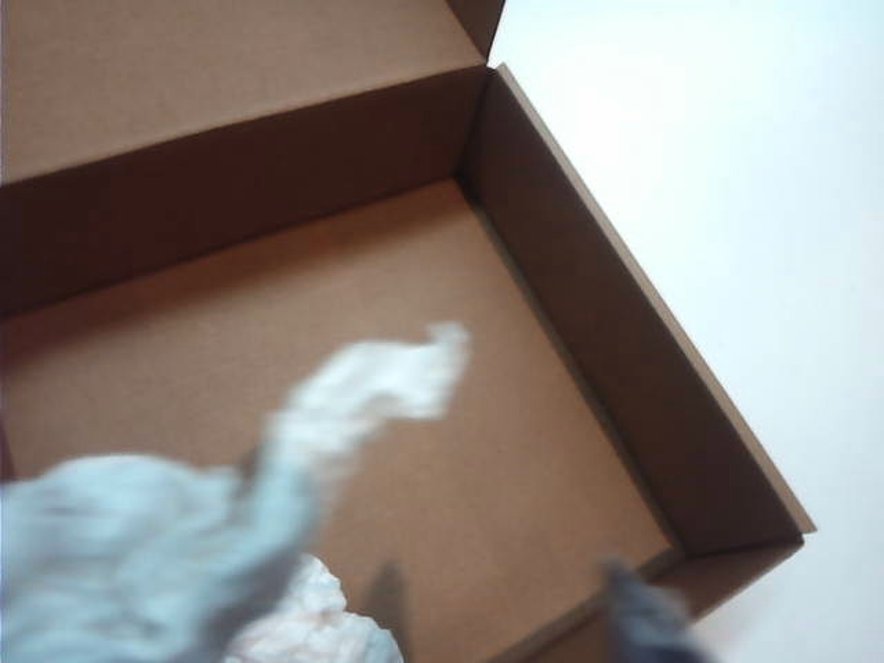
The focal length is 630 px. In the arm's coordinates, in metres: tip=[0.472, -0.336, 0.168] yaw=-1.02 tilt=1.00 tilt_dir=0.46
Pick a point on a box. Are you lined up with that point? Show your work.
Box: at (250, 187)
Going straight down, the gripper lands at: (372, 623)
Offset right in the picture ≈ -0.054 m
Offset up in the picture ≈ 0.135 m
Picture right, in the arm's axes = (cos(yaw), sin(yaw)) = (cos(-1.02), sin(-1.02)) = (0.523, -0.852)
Picture up, in the arm's axes = (-sin(yaw), cos(yaw)) = (0.852, 0.523)
Move = offset right × picture right + offset up × picture up = -0.054 × (0.523, -0.852) + 0.135 × (0.852, 0.523) = (0.087, 0.117) m
Goal = tip + move = (0.472, -0.336) + (0.087, 0.117) = (0.559, -0.219) m
Length of the move = √(0.087² + 0.117²) = 0.146 m
Lined up (within 0.02 m)? 0.146 ≥ 0.02, so no
